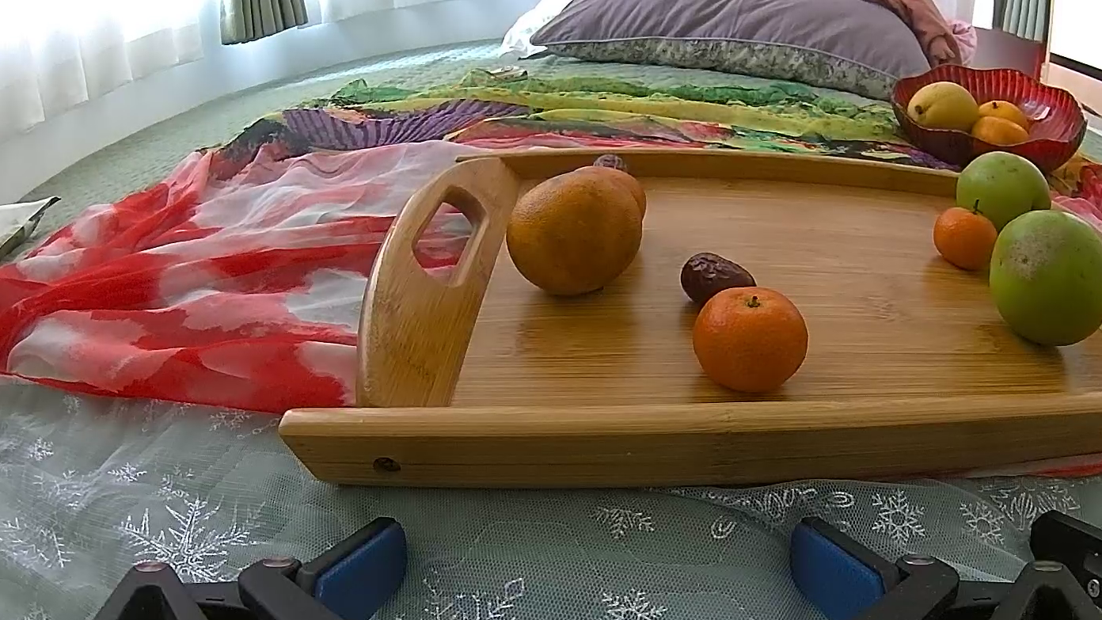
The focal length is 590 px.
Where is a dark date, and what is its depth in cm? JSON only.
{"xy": [712, 275], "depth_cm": 21.3}
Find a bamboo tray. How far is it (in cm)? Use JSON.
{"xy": [684, 429], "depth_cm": 14.7}
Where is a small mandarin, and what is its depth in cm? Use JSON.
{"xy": [750, 338], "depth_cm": 17.2}
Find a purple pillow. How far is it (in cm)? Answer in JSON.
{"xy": [733, 11], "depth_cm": 78.5}
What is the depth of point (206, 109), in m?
1.083
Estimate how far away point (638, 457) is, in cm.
15.2
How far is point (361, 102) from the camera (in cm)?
73.3
